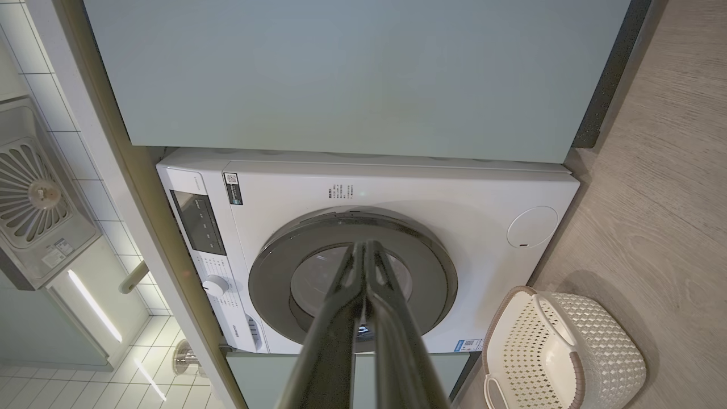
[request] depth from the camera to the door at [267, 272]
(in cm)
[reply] about 61.0 centimeters
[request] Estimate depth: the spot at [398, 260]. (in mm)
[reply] about 605 millimeters
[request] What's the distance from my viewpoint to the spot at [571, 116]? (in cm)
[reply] about 47.9 centimeters
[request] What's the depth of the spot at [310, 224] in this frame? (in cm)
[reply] about 54.1 centimeters
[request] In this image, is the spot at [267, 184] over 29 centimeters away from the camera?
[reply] yes
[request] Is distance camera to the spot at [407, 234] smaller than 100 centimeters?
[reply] yes
